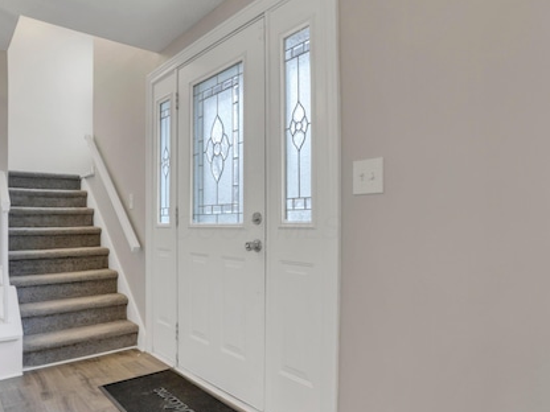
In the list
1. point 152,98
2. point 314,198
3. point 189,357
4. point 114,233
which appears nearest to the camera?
point 314,198

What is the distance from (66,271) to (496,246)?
3.24 meters

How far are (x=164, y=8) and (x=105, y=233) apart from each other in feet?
7.13

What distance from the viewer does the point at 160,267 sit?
2775 mm

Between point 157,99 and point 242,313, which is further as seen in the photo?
point 157,99

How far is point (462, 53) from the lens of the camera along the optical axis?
130 centimetres

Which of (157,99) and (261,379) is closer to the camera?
(261,379)

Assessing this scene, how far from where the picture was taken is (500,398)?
45.9 inches

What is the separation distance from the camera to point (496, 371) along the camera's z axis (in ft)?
3.87

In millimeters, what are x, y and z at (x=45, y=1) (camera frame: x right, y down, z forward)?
(-1300, -1150, 2188)

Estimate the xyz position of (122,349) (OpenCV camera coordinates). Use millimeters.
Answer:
(-1200, 1128, 2916)

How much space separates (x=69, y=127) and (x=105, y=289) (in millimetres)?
2503

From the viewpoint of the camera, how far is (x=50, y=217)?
358 centimetres

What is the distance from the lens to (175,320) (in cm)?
260

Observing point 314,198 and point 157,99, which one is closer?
point 314,198

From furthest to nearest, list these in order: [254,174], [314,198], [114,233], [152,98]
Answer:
[114,233], [152,98], [254,174], [314,198]

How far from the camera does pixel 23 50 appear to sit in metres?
4.44

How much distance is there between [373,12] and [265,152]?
761 mm

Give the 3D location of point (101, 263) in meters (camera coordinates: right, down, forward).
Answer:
(-1.60, 0.53, 3.44)

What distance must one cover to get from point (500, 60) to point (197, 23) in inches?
73.6

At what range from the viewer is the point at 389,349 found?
144 cm

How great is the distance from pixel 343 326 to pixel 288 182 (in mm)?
703

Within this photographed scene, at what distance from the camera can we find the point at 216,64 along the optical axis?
91.0 inches
